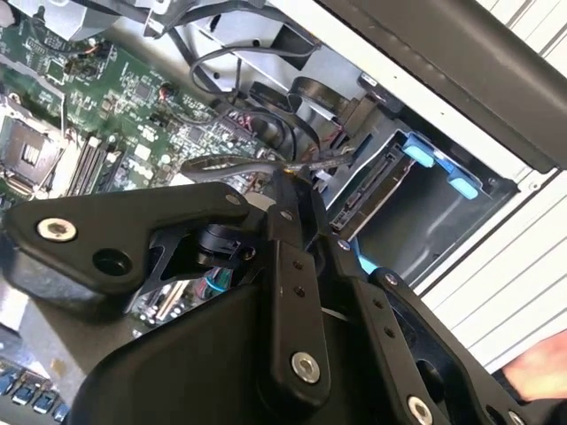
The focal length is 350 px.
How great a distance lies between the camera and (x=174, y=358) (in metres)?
0.06

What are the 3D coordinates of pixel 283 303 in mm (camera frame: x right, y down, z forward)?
(0, 21, 79)

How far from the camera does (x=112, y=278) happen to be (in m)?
0.07

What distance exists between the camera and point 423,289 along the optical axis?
0.20m

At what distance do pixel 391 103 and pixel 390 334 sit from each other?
0.14m

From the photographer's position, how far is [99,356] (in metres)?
0.06

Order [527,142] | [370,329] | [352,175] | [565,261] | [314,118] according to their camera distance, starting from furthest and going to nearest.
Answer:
[565,261]
[314,118]
[352,175]
[527,142]
[370,329]

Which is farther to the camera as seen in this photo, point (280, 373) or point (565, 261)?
point (565, 261)

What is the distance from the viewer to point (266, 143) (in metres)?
0.33

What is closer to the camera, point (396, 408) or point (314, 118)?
point (396, 408)

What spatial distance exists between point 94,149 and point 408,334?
322mm

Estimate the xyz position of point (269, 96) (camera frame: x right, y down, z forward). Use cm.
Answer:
(-0.7, -6.2, 18.8)

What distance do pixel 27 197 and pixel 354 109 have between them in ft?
1.27

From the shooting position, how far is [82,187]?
0.34m

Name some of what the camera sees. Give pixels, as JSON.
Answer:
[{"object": "wire", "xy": [222, 161]}]

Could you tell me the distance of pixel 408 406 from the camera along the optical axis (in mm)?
67

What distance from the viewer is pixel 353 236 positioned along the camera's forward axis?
9.17 inches

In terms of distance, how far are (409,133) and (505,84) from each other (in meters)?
0.04
